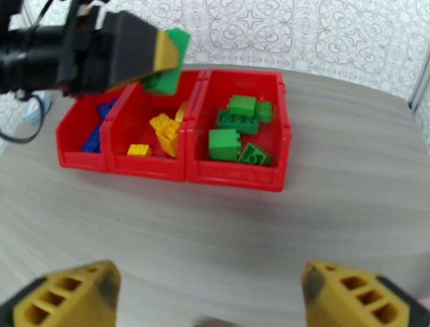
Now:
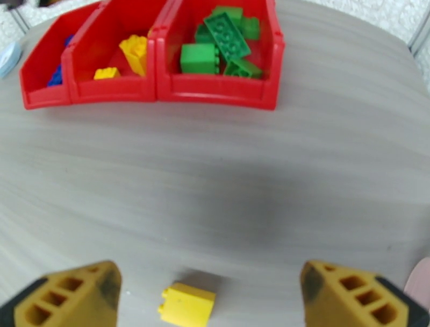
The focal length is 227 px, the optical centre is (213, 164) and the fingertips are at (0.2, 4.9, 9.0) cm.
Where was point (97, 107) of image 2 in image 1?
[129, 178]
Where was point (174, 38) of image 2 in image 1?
[200, 124]
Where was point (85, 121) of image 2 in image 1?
[119, 189]
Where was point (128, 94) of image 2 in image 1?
[161, 173]
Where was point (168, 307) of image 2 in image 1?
out of view
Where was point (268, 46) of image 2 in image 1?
[278, 135]
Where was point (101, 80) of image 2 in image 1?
[136, 157]
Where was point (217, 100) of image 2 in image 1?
[235, 184]
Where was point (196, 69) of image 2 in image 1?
[220, 153]
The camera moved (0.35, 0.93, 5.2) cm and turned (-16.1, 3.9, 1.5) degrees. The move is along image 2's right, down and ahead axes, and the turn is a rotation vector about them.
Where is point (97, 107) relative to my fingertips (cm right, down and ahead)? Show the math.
Same point in image 1: (129, 178)
Lens distortion: too large to triangulate
Depth by eye ≈ 26.0 cm
Right of the camera ≈ -15.4 cm
Down from the camera ≈ -7.6 cm
From the fingertips = (right, down, depth) − fingertips = (-15.4, -7.6, 26.0) − (0.2, 4.9, 9.0) = (-15.6, -12.5, 17.0) cm
Between the fingers? no
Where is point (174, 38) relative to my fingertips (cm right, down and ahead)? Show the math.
Same point in image 1: (200, 124)
Lens distortion: too large to triangulate
Depth by eye ≈ 20.5 cm
Right of the camera ≈ -4.1 cm
Down from the camera ≈ -13.1 cm
From the fingertips = (right, down, depth) − fingertips = (-4.1, -13.1, 20.5) − (0.2, 4.9, 9.0) = (-4.3, -18.0, 11.5) cm
Between the fingers? no
